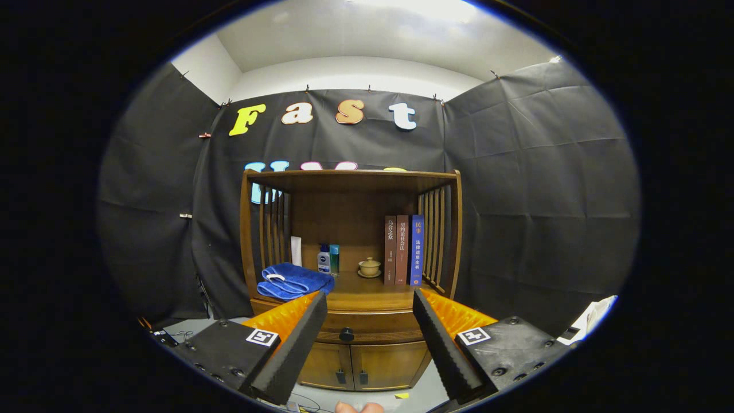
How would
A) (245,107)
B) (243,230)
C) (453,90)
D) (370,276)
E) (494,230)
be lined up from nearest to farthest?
(243,230) < (370,276) < (494,230) < (245,107) < (453,90)

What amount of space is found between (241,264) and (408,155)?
1.419 m

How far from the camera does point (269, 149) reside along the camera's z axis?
1063mm

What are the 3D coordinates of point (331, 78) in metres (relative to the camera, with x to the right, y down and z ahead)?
(-0.360, -1.374, 1.210)

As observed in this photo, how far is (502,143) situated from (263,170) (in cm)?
145.8

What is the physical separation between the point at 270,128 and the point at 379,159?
0.841 m

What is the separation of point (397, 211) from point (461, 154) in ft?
2.396

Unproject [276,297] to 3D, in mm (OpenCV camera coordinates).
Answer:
(-251, 252, 403)

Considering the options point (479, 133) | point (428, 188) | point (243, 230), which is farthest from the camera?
point (479, 133)

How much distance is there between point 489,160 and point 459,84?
1.309m

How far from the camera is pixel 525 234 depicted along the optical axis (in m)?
0.659

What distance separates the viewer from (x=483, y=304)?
0.819 meters

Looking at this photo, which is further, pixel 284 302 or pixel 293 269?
pixel 293 269

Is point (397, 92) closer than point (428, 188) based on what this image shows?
No

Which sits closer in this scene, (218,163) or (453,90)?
(218,163)

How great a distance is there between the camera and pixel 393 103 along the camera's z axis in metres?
1.206

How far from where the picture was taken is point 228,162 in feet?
3.305

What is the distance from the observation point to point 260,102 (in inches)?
42.48

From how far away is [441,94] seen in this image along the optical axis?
1297 mm

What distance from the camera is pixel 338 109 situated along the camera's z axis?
3.770ft

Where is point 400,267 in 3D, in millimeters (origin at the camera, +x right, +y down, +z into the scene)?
(96, 204, 597)

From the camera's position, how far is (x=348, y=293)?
519 mm

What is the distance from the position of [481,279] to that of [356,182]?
923 mm
